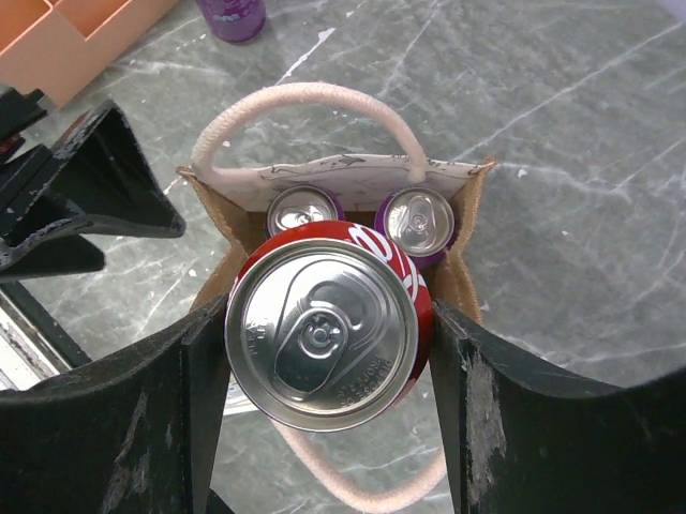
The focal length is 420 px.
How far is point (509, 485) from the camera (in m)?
0.08
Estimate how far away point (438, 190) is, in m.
0.33
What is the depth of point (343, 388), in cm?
11.9
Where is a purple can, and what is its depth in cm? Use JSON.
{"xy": [234, 20], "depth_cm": 42.1}
